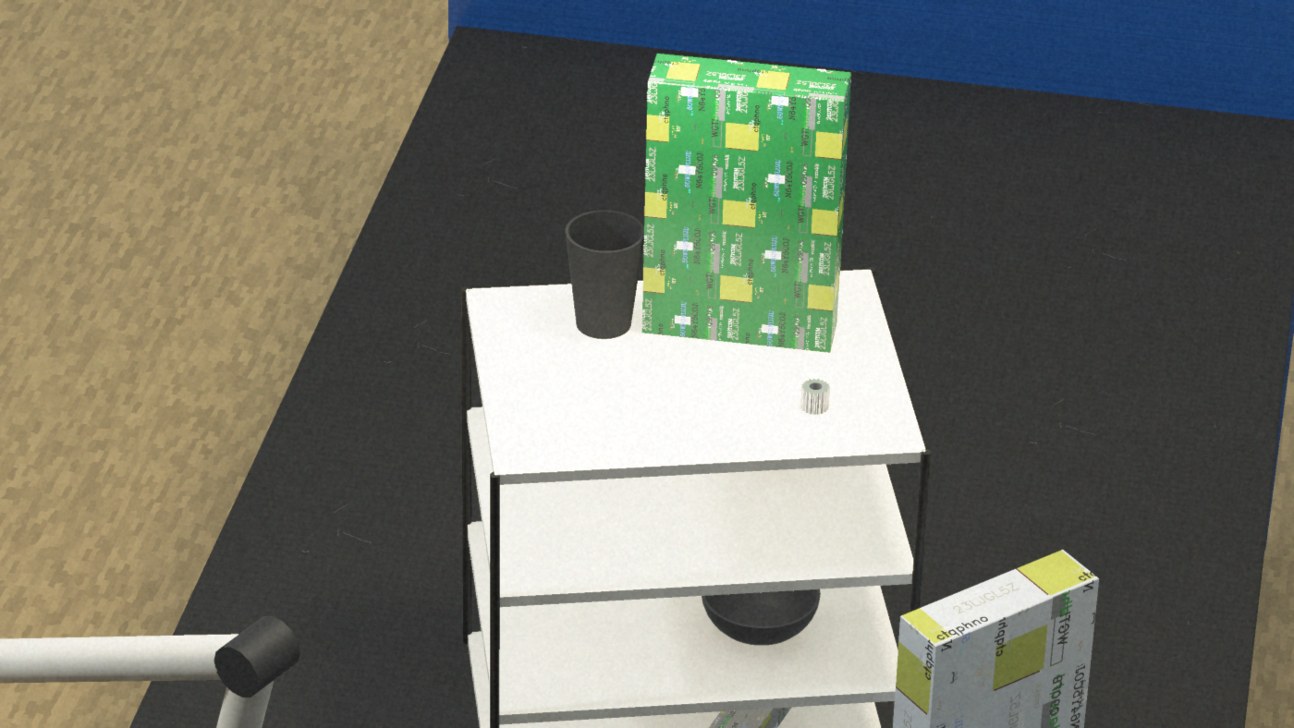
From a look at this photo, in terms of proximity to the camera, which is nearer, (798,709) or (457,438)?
(798,709)

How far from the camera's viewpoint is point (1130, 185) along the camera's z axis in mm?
5077

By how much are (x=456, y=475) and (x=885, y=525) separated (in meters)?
0.71

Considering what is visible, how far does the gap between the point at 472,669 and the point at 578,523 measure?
12.92 inches

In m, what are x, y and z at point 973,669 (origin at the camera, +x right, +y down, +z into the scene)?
(0.305, 0.285, 3.885)

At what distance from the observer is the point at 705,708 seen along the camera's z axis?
398.6 cm

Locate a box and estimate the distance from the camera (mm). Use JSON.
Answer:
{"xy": [744, 201], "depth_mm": 3899}

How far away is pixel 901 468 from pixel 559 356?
2.359 feet

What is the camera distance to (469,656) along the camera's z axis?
4.28m

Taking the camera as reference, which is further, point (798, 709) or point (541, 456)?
point (798, 709)

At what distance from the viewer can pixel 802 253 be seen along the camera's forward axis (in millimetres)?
3920

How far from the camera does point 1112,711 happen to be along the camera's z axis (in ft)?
13.87

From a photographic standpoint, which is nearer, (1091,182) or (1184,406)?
(1184,406)

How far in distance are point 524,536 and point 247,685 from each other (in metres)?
0.36

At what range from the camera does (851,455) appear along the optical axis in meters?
3.84

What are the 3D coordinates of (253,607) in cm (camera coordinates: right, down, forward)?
(-41.1, 25.4, 434.2)

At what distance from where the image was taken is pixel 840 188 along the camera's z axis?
3.89 meters

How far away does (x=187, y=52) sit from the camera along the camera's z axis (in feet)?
21.75
